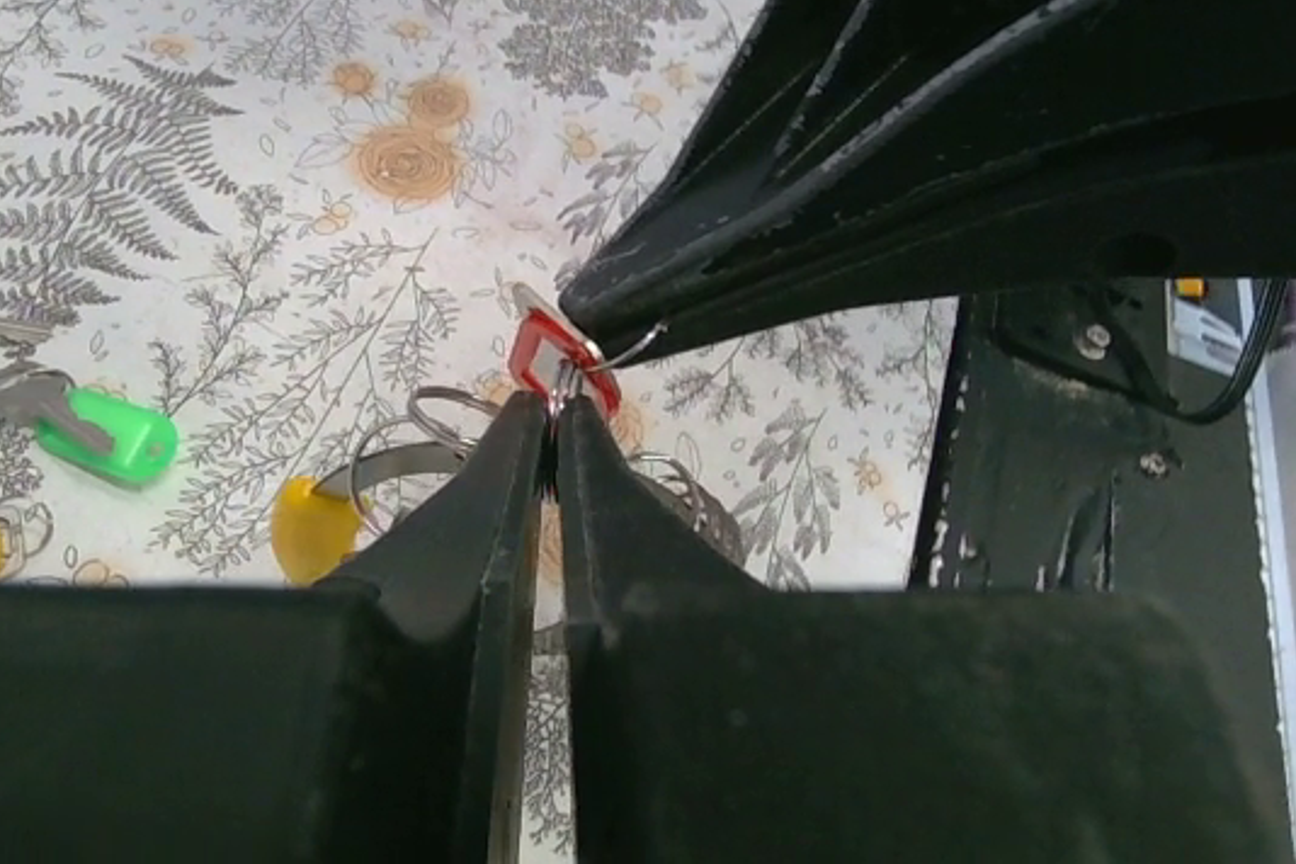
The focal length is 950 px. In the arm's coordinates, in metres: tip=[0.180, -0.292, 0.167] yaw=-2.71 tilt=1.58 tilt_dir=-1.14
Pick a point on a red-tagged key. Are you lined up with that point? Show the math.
Red-tagged key: pixel (549, 343)
Spot straight below the gripper: (452, 708)
Gap right in the image ~ 0.000 m
Gap up in the image ~ 0.010 m
Image right, in the arm's axes = (cos(yaw), sin(yaw)) = (cos(-2.71), sin(-2.71)) = (-0.908, -0.418)
Image up, in the arm's axes = (-sin(yaw), cos(yaw)) = (0.418, -0.908)
Move = gap right * image right + gap up * image up = 0.000 * (-0.908, -0.418) + 0.010 * (0.418, -0.908) = (0.004, -0.009) m
Target = tip + move = (0.180, -0.292) + (0.004, -0.009) = (0.184, -0.301) m
Length of the move = sqrt(0.004**2 + (-0.009)**2) = 0.010 m
Lined up (within 0.02 m)? 0.010 < 0.02, so yes
